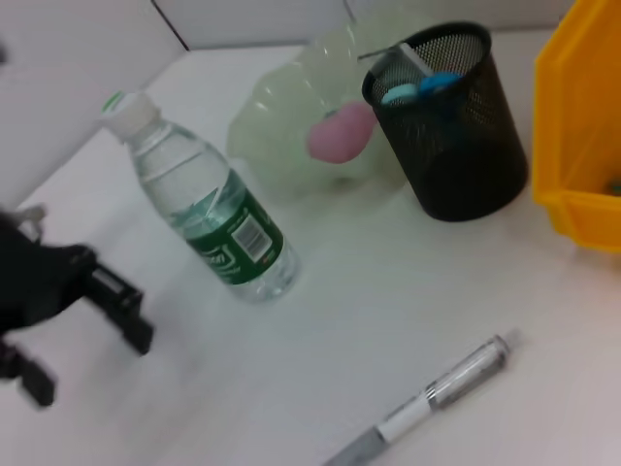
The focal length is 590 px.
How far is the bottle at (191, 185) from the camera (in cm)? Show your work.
Real size ≈ 18.3 cm
Edges: (116, 94), (281, 294)
Apparent size = √((281 - 116)² + (294 - 94)²) = 259 px
Distance = focal length · real size / apparent size = 590 · 18.3 / 259 = 41.7 cm
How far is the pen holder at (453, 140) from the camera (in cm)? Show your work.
Real size ≈ 12.9 cm
Edges: (417, 33), (471, 218)
Apparent size = √((471 - 417)² + (218 - 33)²) = 193 px
Distance = focal length · real size / apparent size = 590 · 12.9 / 193 = 39.4 cm
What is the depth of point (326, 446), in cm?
34.0
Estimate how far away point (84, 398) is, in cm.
47.8
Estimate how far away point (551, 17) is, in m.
0.508
